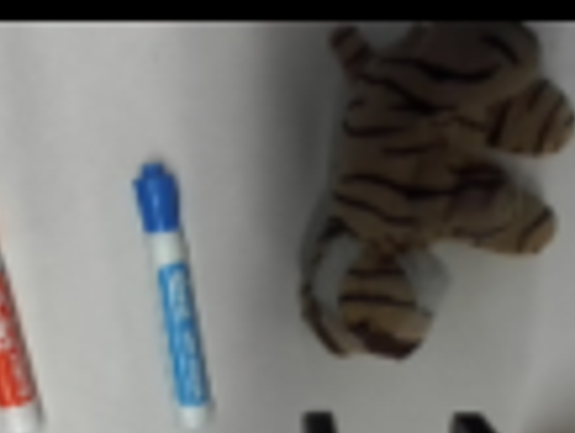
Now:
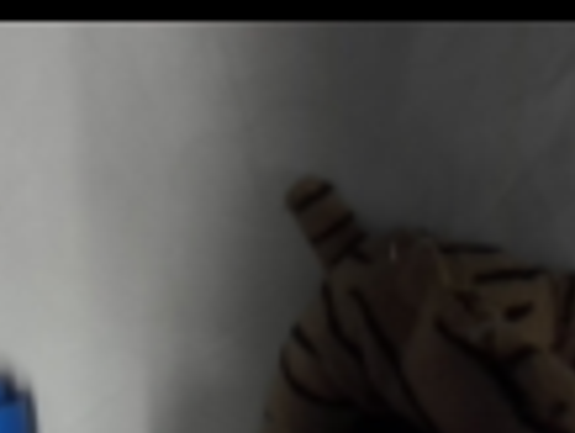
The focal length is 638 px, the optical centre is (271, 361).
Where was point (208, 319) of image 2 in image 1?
[280, 117]
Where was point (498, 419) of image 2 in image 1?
[444, 128]
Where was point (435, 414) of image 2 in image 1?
[411, 132]
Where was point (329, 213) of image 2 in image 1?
[354, 45]
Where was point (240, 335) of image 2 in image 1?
[300, 126]
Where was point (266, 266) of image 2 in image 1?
[314, 81]
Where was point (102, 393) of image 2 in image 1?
[219, 170]
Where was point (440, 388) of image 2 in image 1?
[413, 116]
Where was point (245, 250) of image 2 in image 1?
[301, 72]
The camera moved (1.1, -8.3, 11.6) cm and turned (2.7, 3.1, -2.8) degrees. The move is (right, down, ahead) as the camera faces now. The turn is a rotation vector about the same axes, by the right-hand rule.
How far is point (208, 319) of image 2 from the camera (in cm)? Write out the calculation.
In image 1: (280, 117)
Lens distortion: small
Corrected for the turn = (280, 117) rotated by (-2.7, -3.1, 2.8) degrees = (257, 151)
Shift in y = 151 - 319 = -168 px
Pixels from centre = 151 - 361 = -210 px
Depth = (focal length · move down - pixels from centre · move ahead) / shift = (638 · (-8.3) - (-210) · 11.6) / (-168) = (-5295.4 - (-2436)) / (-168) = -2859.4 / (-168) = 17.0 cm
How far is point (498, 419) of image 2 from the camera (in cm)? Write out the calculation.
In image 1: (444, 128)
Lens distortion: small
Corrected for the turn = (444, 128) rotated by (-2.7, -3.1, 2.8) degrees = (415, 172)
Shift in y = 172 - 419 = -247 px
Pixels from centre = 172 - 361 = -189 px
Depth = (focal length · move down - pixels from centre · move ahead) / shift = (638 · (-8.3) - (-189) · 11.6) / (-247) = (-5295.4 - (-2192.4)) / (-247) = -3103 / (-247) = 12.6 cm
